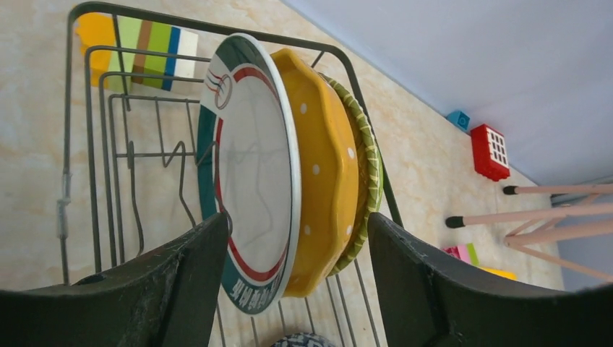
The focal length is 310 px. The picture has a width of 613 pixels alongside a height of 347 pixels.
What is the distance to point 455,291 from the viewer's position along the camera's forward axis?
0.214ft

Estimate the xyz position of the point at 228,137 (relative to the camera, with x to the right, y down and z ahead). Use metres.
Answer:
(-0.065, -0.031, 0.258)

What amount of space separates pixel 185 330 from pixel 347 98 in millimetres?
173

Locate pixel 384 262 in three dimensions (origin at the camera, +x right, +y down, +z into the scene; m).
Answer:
(0.030, 0.033, 0.120)

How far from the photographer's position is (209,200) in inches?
11.92

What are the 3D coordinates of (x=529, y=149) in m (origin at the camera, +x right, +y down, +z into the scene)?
(0.484, -0.057, 0.672)

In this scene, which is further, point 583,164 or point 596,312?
point 583,164

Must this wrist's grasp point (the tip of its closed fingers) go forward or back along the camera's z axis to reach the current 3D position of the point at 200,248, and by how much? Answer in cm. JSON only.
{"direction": "back", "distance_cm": 4.4}

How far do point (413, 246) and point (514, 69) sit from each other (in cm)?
57.4

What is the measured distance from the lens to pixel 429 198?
19.98 inches

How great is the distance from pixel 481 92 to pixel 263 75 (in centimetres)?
53.5

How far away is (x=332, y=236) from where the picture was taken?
18.7 cm

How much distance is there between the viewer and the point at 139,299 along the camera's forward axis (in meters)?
0.067

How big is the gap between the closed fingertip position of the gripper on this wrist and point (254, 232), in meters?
0.077

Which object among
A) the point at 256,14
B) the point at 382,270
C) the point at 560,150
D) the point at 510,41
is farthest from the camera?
the point at 560,150

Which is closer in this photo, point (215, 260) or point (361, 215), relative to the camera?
point (215, 260)

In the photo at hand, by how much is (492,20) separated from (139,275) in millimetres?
573

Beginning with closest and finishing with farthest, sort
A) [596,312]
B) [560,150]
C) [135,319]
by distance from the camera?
[596,312]
[135,319]
[560,150]

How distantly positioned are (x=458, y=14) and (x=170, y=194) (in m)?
0.484

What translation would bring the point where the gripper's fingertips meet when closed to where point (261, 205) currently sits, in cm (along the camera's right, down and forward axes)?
(-2.7, 0.0, 6.5)

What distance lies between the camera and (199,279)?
0.105 meters

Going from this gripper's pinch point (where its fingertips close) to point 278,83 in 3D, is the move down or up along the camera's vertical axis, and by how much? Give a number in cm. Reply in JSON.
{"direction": "up", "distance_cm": 7.0}

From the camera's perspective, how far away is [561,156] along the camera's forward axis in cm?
67.0

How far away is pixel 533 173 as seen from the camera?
73.2 cm

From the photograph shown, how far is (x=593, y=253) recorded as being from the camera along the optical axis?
0.640 meters

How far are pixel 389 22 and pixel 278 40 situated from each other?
0.286 m

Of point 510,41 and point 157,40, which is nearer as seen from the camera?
point 157,40
